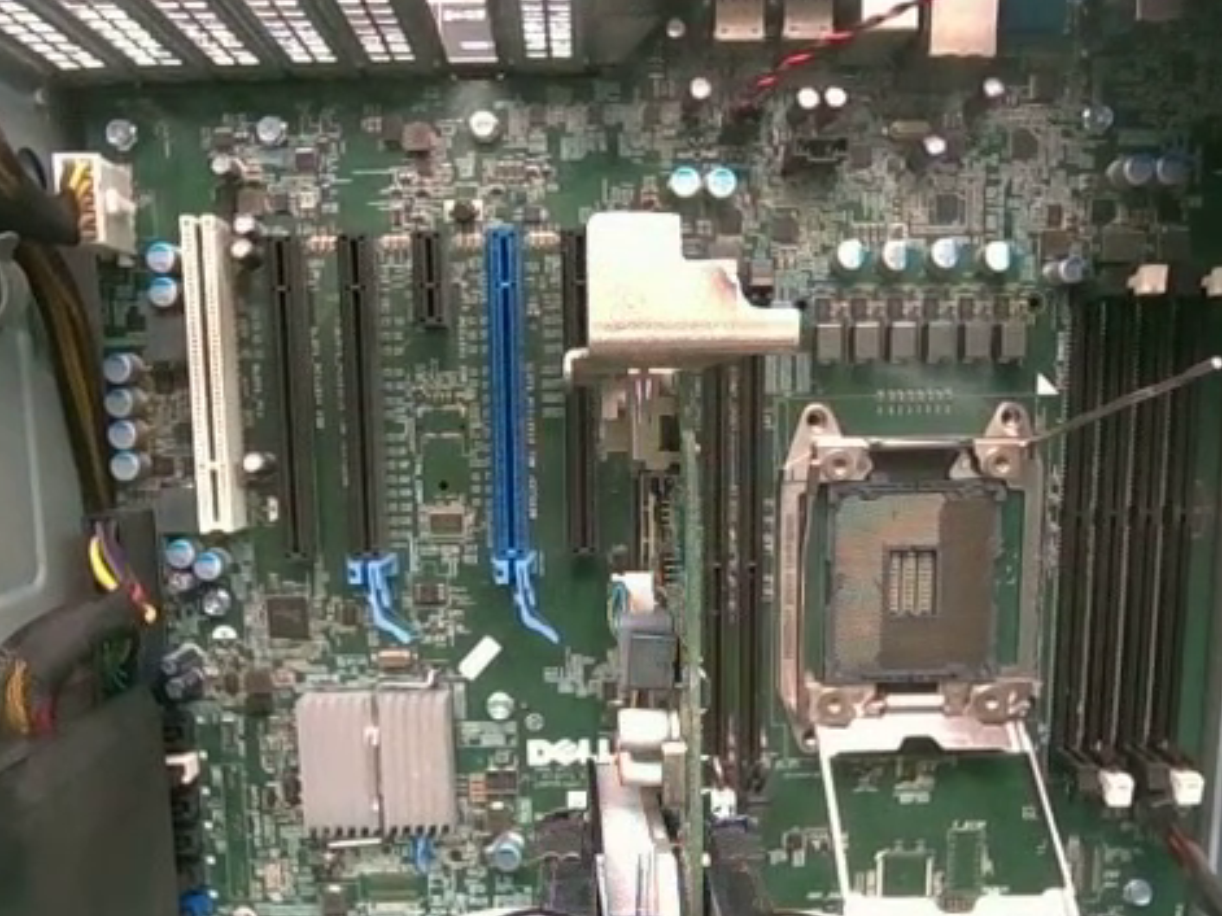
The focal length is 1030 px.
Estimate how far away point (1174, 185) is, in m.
0.282
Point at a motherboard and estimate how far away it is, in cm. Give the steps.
Location: (515, 528)
Edge pixels: (119, 481), (1214, 484)
Span in pixels = √((1214 - 119)² + (484 - 481)²) = 1095 px
Physical span ≈ 31.7 cm
Distance from the camera = focal length · physical span / span in pixels = 1030 · 31.7 / 1095 = 29.8 cm
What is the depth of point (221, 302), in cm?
27.7
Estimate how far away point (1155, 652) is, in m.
0.301
